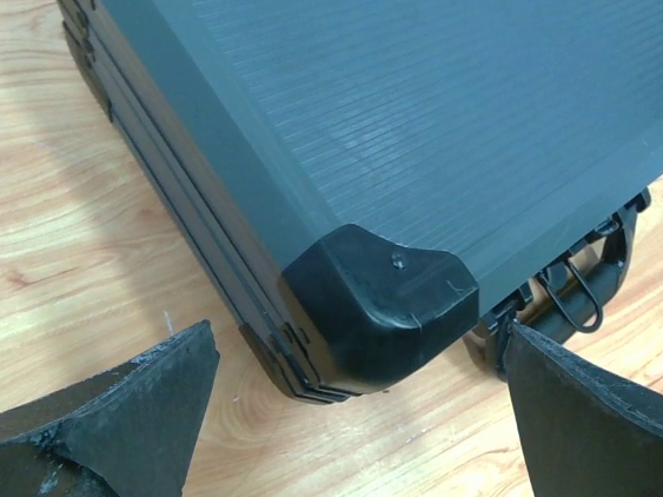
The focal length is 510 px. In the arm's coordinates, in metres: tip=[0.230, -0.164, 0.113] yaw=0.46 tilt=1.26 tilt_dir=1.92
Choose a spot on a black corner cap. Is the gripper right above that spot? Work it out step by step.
Black corner cap: pixel (382, 297)
Spot straight below the gripper: (360, 335)
Error right in the picture ≈ 0.005 m
Error up in the picture ≈ 0.011 m
Picture right, in the arm's axes = (cos(yaw), sin(yaw)) = (cos(0.46), sin(0.46)) = (0.896, 0.444)
Picture up, in the arm's axes = (-sin(yaw), cos(yaw)) = (-0.444, 0.896)
Move = error right * picture right + error up * picture up = 0.005 * (0.896, 0.444) + 0.011 * (-0.444, 0.896) = (0.000, 0.012) m
New position = tip + move = (0.230, -0.164) + (0.000, 0.012) = (0.230, -0.152) m
Distance to move = sqrt(0.000^2 + 0.012^2) = 0.012 m
Lined up (within 0.02 m)? 0.012 < 0.02, so yes
